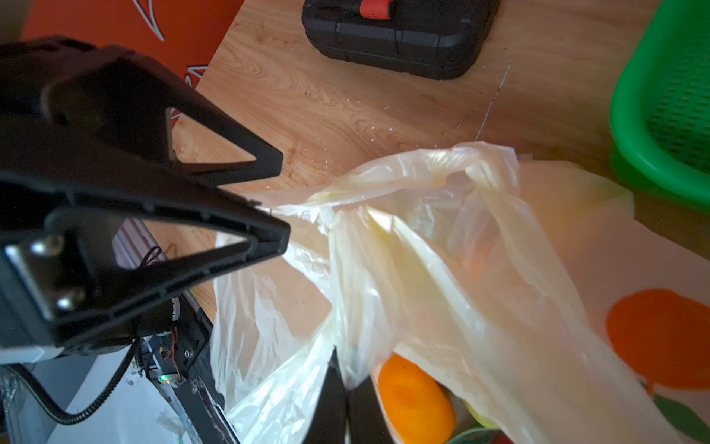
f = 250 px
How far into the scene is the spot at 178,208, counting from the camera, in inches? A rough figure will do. 3 inches.
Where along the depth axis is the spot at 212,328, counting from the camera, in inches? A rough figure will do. 16 inches.
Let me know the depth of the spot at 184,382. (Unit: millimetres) 400 millimetres.
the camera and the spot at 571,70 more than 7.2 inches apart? Yes.
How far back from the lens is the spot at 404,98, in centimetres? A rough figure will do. 34 centimetres.
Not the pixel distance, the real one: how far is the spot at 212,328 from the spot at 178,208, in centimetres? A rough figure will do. 40 centimetres.
